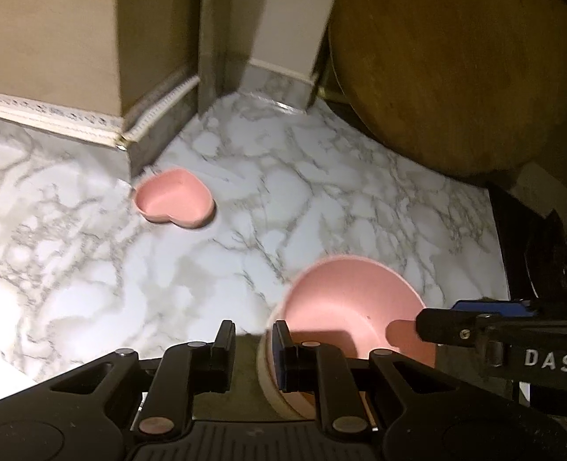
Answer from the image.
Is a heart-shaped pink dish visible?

yes

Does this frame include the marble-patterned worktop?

yes

